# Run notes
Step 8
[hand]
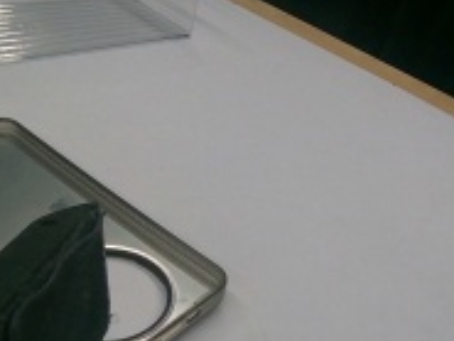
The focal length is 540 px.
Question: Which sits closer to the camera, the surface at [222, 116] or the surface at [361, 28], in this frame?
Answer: the surface at [222, 116]

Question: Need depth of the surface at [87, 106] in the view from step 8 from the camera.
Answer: approx. 34.5 centimeters

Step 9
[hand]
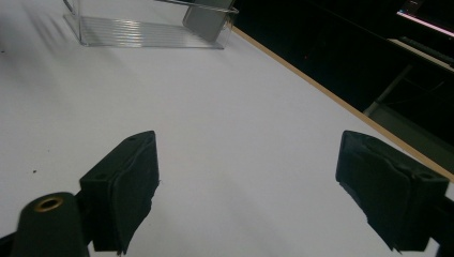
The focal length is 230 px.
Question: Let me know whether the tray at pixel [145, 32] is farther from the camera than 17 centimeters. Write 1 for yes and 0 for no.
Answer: 1

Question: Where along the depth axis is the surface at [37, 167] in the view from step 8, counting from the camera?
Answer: approx. 28.4 centimeters

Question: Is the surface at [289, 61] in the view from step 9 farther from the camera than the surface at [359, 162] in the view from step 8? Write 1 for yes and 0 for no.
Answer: 1

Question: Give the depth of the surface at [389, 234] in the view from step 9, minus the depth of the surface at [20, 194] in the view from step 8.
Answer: -19.1 centimeters

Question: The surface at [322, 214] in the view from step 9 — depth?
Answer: approx. 21.6 centimeters

